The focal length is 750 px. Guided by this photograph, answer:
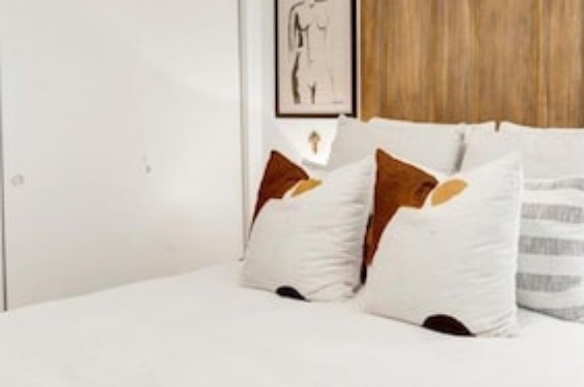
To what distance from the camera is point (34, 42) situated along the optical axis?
3188 mm

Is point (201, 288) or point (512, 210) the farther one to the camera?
point (201, 288)

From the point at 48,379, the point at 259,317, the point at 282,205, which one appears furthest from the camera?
the point at 282,205

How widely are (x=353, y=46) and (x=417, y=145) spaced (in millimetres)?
984

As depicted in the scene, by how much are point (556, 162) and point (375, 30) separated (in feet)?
4.21

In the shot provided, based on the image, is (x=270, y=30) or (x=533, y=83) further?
(x=270, y=30)

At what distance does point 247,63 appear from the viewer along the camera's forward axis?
12.8 feet

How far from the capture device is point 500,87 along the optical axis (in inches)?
106

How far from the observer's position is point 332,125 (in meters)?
3.54

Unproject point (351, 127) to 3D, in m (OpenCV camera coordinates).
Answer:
(0.23, -0.25, 2.84)

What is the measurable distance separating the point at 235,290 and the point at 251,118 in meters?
1.65

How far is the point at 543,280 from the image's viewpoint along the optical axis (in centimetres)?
188

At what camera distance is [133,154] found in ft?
11.4

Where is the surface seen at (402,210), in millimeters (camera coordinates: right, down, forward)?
(301, 45, 2021)

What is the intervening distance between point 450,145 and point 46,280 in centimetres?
177

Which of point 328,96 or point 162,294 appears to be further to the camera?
point 328,96

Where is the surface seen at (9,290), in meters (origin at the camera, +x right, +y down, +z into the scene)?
(-1.08, 0.39, 3.18)

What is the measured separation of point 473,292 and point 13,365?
3.38 ft

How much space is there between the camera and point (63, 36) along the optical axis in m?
3.26

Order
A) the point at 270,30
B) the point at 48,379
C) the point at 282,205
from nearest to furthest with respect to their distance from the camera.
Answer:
1. the point at 48,379
2. the point at 282,205
3. the point at 270,30

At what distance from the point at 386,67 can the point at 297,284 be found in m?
1.25

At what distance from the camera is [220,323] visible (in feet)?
6.54

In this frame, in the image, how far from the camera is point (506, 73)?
2678 millimetres
